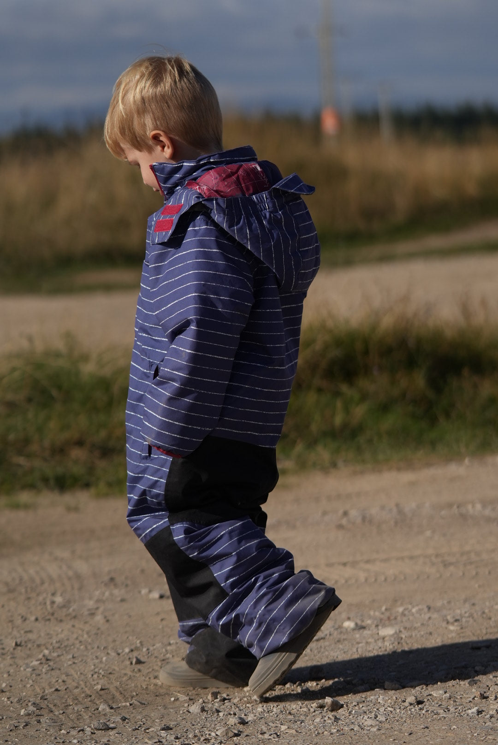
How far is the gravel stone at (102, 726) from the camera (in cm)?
618.0
